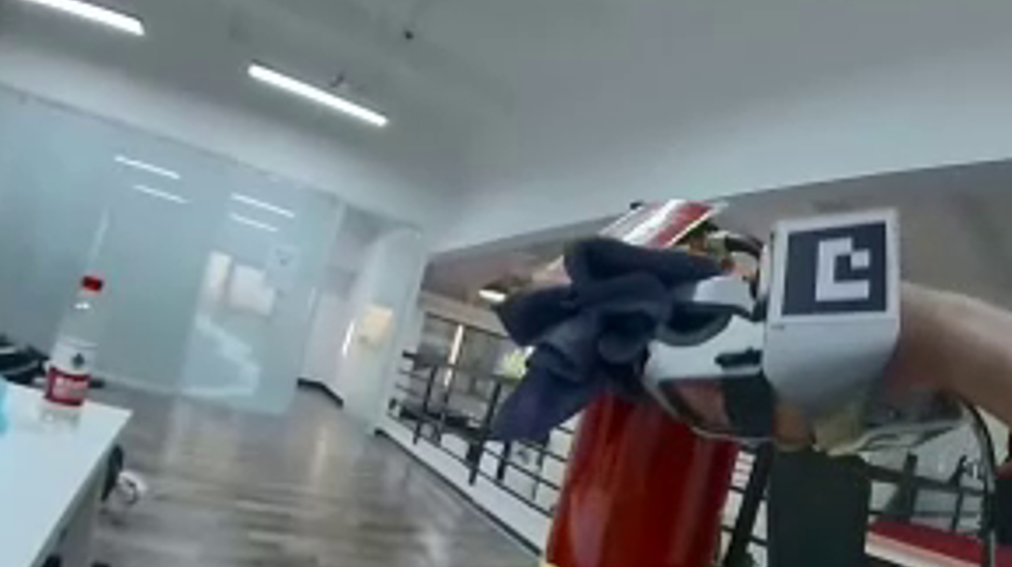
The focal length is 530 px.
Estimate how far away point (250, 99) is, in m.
4.78
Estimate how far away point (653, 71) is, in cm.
329.9
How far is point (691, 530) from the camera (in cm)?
36.6
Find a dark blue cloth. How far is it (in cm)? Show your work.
Pixel: (593, 330)
Endpoints: (524, 294), (636, 372)
Size in pixels = √((636 - 524)² + (372 - 294)²) = 136 px
Physical size ≈ 8.2 cm
Distance = focal length · physical size / size in pixels = 530 · 8.2 / 136 = 32.0 cm
